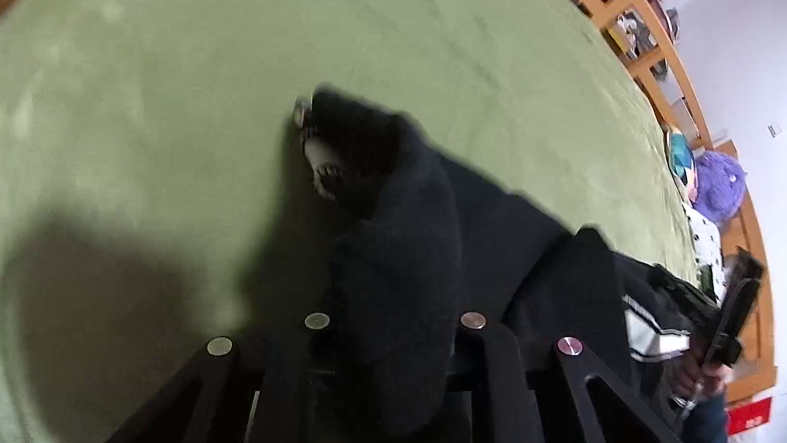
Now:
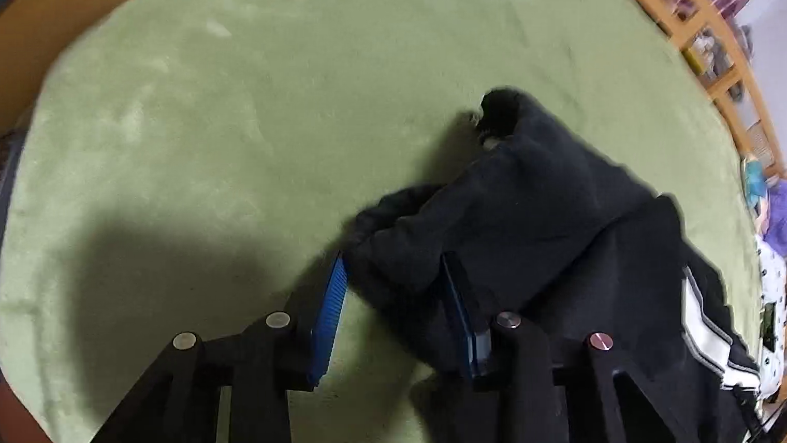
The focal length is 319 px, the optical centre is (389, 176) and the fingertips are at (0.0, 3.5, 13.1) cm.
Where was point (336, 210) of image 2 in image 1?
[223, 199]
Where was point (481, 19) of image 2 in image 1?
out of view
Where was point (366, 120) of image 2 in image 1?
[259, 100]
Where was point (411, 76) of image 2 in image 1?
[312, 51]
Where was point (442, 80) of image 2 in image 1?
[346, 54]
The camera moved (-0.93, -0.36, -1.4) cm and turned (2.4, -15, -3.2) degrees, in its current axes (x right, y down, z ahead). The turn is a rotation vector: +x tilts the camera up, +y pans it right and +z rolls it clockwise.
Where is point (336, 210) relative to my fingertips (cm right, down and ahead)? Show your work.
Same point in image 1: (223, 199)
Lens distortion: too large to triangulate
Estimated depth ≈ 14.0 cm
Right of the camera = (x - centre x) × depth / focal length = (336 - 389) × 14.0 / 319 = -2.3 cm
Down from the camera = (y - centre y) × depth / focal length = (210 - 176) × 14.0 / 319 = 1.5 cm
From the fingertips = (right, down, depth) - fingertips = (-2.3, 1.5, 14.0) - (0.0, 3.5, 13.1) = (-2.3, -2.0, 0.9) cm
Between the fingers? maybe
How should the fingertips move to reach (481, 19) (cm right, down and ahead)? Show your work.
Same point in image 1: out of view, so can't triangulate
Estimated depth ≈ 25.3 cm
Right of the camera ≈ 8.3 cm
Down from the camera ≈ -14.1 cm
From the fingertips = (right, down, depth) - fingertips = (8.3, -14.1, 25.3) - (0.0, 3.5, 13.1) = (8.3, -17.6, 12.2) cm
Between the fingers? no
